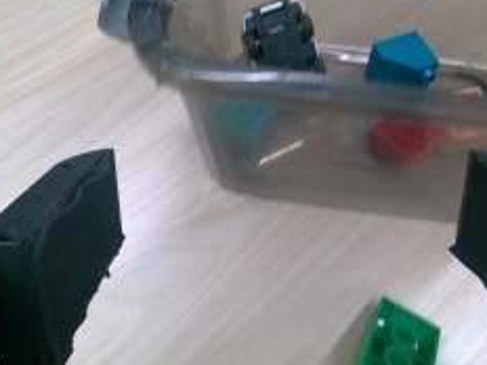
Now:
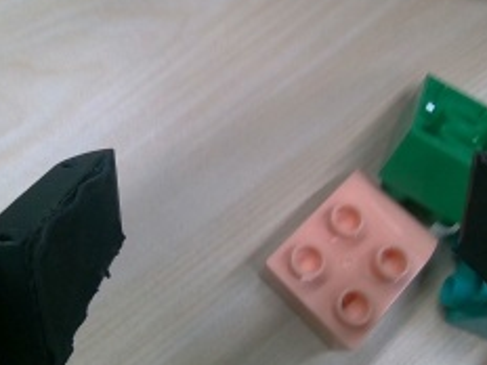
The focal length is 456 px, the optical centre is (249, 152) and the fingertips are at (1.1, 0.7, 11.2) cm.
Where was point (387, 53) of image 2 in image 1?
[358, 271]
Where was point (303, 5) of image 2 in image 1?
[298, 234]
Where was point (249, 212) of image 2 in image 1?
out of view
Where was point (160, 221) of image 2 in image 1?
out of view
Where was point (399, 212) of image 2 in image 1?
out of view
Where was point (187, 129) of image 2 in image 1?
[221, 339]
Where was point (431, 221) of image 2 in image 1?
out of view
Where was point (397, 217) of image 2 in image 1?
out of view
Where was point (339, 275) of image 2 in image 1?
out of view
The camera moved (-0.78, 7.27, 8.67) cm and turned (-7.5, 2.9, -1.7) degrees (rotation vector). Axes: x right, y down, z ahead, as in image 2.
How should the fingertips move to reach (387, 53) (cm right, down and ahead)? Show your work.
Same point in image 1: (358, 271)
Lens distortion: small
With the camera's turn undone = (358, 271) rotated by (7.5, -2.9, 1.7) degrees = (329, 211)
Disparity in y = 211 − 53 = 158 px
Pixels from centre = 211 − 152 = 59 px
Depth = (focal length × move down − pixels from centre × move ahead) / disparity = (456 × 7.27 − 59 × 8.67) / 158 = (3315.12 − 511.53) / 158 = 2803.59 / 158 = 17.7 cm
Right of the camera = (x − centre x) × depth / focal length = (387 − 249) × 17.7 / 456 = 5.4 cm
Down from the camera = (y − centre y) × depth / focal length = (53 − 152) × 17.7 / 456 = -3.8 cm
From the fingertips = (right, down, depth) − fingertips = (5.4, -3.8, 17.7) − (1.1, 0.7, 11.2) = (4.3, -4.5, 6.5) cm
If I closed now, would that point be between the fingertips? no
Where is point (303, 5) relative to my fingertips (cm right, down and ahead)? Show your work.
Same point in image 1: (298, 234)
Lens distortion: small
With the camera's turn undone = (298, 234) rotated by (7.5, -2.9, 1.7) degrees = (273, 174)
Disparity in y = 174 − 5 = 169 px
Pixels from centre = 174 − 152 = 22 px
Depth = (focal length × move down − pixels from centre × move ahead) / disparity = (456 × 7.27 − 22 × 8.67) / 169 = (3315.12 − 190.74) / 169 = 3124.38 / 169 = 18.5 cm
Right of the camera = (x − centre x) × depth / focal length = (303 − 249) × 18.5 / 456 = 2.2 cm
Down from the camera = (y − centre y) × depth / focal length = (5 − 152) × 18.5 / 456 = -6.0 cm
From the fingertips = (right, down, depth) − fingertips = (2.2, -6.0, 18.5) − (1.1, 0.7, 11.2) = (1.1, -6.7, 7.3) cm
If I closed now, would that point be between the fingertips? no
